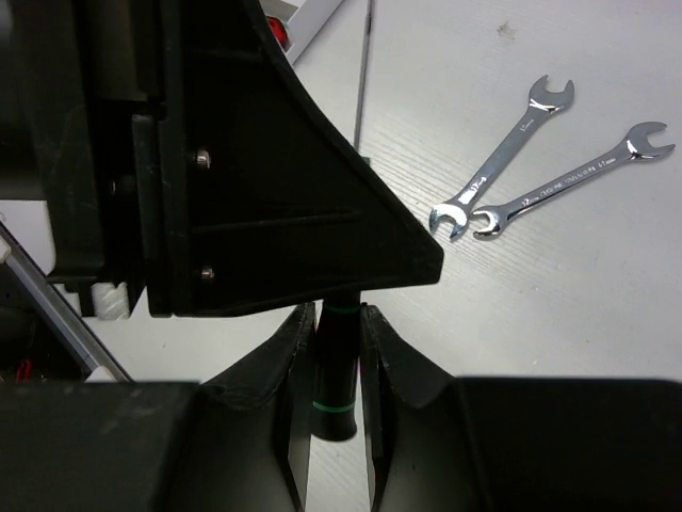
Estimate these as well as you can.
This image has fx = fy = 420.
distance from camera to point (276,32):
40 centimeters
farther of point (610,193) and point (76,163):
point (610,193)
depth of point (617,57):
32 centimeters
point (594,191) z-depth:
29 centimeters
